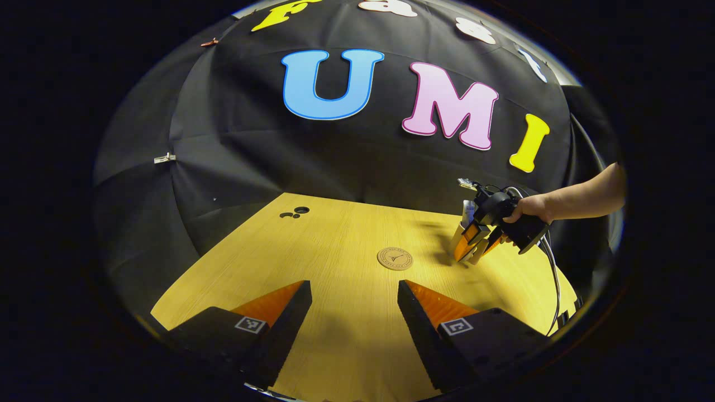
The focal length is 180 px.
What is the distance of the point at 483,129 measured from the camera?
47.2 centimetres

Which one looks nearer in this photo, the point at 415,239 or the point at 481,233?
the point at 481,233

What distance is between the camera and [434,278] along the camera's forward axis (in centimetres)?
33.7

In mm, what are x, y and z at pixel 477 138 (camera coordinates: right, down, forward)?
(433, -269, 494)

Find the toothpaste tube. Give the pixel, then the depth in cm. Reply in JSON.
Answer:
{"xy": [468, 210], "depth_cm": 40.8}

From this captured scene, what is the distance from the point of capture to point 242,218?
60.4 centimetres

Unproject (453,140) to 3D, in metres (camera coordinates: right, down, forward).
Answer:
(0.331, -0.250, 0.513)

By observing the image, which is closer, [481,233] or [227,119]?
[481,233]

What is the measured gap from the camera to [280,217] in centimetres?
50.9

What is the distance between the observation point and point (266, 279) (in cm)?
28.4

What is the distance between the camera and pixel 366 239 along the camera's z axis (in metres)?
0.469

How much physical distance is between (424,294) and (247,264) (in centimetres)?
34.5

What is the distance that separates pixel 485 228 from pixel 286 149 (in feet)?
2.075

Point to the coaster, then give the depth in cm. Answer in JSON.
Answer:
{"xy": [395, 258], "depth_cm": 40.0}

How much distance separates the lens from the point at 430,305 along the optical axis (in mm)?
102

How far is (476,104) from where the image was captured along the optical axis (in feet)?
1.392

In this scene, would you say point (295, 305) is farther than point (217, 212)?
No

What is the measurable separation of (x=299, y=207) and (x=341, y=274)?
0.329 metres

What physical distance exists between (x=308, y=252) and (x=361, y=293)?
0.164 meters
